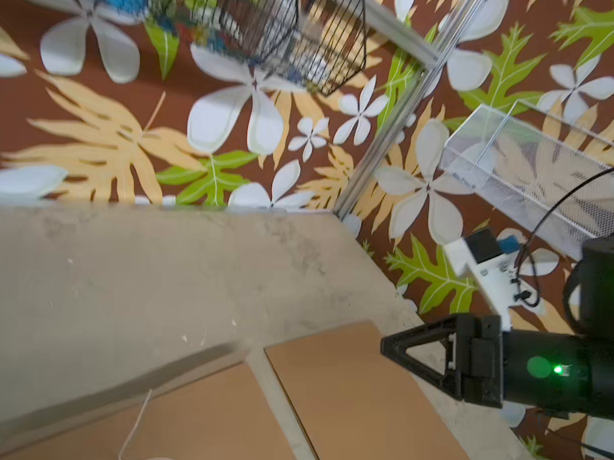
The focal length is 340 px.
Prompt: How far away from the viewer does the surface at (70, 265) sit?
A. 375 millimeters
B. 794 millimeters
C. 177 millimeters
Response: A.

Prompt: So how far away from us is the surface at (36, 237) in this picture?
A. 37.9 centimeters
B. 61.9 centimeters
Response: A.

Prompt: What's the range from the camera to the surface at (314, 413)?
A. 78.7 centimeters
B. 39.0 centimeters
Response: B.

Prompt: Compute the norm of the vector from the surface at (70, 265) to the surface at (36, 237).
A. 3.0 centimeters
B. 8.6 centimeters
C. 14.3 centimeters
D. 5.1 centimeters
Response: D.

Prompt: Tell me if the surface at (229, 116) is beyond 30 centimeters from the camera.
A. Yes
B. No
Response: A.

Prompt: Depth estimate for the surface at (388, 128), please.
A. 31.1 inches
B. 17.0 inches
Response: A.

